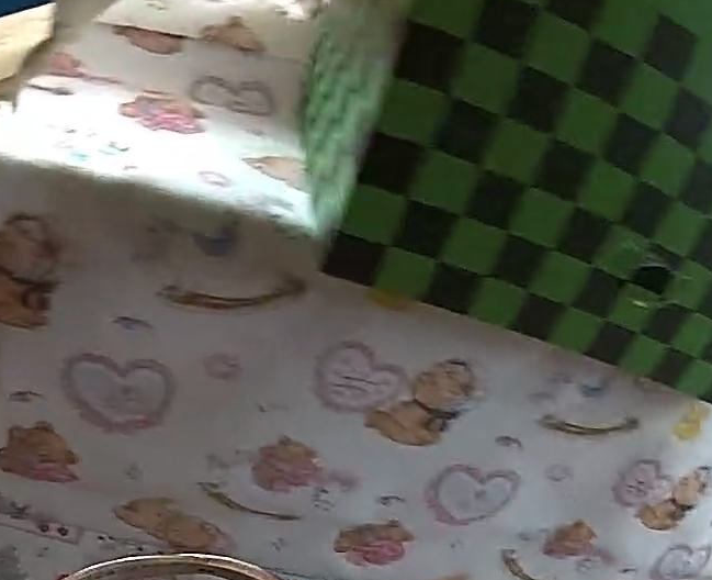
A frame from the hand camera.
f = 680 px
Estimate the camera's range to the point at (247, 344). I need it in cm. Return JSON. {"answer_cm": 19.8}
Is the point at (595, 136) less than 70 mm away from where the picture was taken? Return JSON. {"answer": false}
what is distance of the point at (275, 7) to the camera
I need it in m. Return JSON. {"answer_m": 0.256}
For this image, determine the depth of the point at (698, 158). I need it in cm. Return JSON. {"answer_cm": 15.7}
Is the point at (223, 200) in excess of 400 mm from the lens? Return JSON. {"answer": false}
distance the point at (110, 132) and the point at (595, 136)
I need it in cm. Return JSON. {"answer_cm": 14.1}
